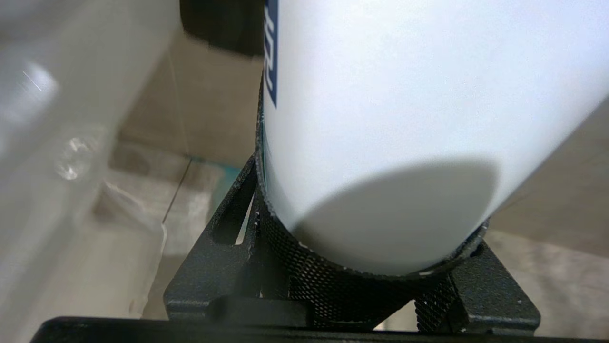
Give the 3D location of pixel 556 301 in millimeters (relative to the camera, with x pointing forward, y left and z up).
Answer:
(563, -466, -241)

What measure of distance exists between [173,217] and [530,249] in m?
0.702

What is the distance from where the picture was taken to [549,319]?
53.9 centimetres

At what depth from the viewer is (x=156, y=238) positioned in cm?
49.3

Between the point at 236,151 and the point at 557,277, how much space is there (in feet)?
2.185

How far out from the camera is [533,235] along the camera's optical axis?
620 millimetres

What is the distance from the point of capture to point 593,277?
0.603 meters

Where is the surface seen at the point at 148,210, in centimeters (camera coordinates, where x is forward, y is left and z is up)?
(51.4, 26.6, -6.6)

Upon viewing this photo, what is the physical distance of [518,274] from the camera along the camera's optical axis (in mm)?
582

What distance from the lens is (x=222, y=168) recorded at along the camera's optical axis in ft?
1.949

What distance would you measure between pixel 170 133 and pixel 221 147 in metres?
0.089

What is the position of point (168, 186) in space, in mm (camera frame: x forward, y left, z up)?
(559, 253, -27)

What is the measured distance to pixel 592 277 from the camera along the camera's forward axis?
0.602 m

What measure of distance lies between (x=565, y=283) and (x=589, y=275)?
0.218 feet

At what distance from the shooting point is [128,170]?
54.2cm

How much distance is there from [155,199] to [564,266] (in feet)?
2.619

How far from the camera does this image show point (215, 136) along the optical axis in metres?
0.517

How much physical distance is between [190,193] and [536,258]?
2.281 ft

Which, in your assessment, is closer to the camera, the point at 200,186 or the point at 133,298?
the point at 133,298
